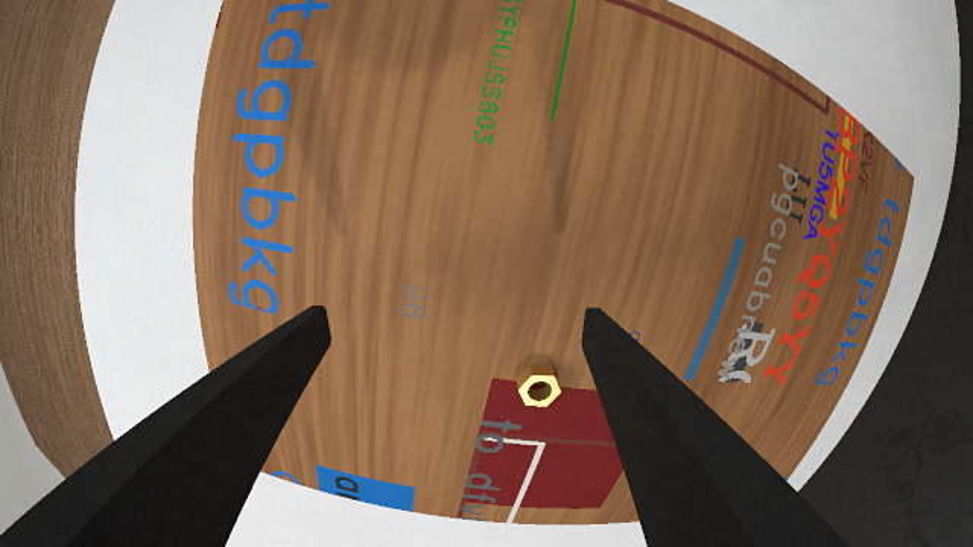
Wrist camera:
the nut in-plane end effector correction:
0.033 metres right, 0.051 metres down
gripper lateral delta to the spot at (771, 237):
0.145 metres right
the spot at (713, 331) left or right of hand:
Right
the nut depth (from camera):
0.153 metres
Cam view up-or-down from the tool axis for the spot at (771, 237):
Up
fingertips to the spot at (771, 237) along approach axis:
0.040 metres
the spot at (399, 292) lateral offset from jaws:
0.024 metres left
